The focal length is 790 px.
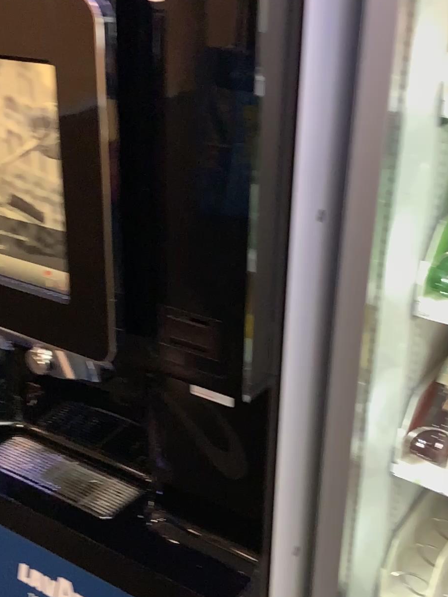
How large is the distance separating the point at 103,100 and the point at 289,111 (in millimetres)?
201

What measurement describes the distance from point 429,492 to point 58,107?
860mm

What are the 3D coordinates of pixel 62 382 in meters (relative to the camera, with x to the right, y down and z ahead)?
(-0.23, 0.12, 1.12)

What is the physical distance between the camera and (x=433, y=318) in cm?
110

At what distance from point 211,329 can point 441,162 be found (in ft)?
1.30

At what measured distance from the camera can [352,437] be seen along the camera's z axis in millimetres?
1067

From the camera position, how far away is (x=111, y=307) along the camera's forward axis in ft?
3.14

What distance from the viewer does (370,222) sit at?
97cm

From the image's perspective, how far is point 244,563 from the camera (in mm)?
1114

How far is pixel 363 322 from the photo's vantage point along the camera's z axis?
1041 mm

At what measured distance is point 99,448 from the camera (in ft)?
3.76

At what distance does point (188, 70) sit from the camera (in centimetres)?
80

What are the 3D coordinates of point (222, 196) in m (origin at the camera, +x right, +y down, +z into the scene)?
(0.00, -0.11, 0.85)

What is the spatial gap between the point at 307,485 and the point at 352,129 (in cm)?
50

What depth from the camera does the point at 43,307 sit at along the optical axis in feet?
3.18

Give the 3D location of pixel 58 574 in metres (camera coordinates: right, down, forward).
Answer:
(-0.27, 0.45, 1.29)
